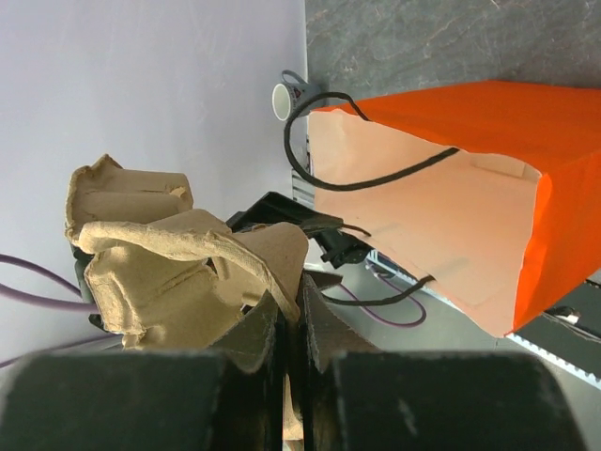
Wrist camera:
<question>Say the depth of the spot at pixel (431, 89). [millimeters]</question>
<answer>I'd estimate 394 mm.</answer>
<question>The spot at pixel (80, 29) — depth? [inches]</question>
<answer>That's 23.4 in.</answer>
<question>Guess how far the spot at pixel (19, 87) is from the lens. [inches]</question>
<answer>Close to 22.7 in.</answer>
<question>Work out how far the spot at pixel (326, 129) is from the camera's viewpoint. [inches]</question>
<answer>Around 12.9 in.</answer>
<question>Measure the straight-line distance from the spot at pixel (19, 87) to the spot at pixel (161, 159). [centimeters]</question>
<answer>I get 24.7 cm.</answer>
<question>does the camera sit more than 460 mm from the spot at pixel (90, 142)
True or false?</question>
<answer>true</answer>
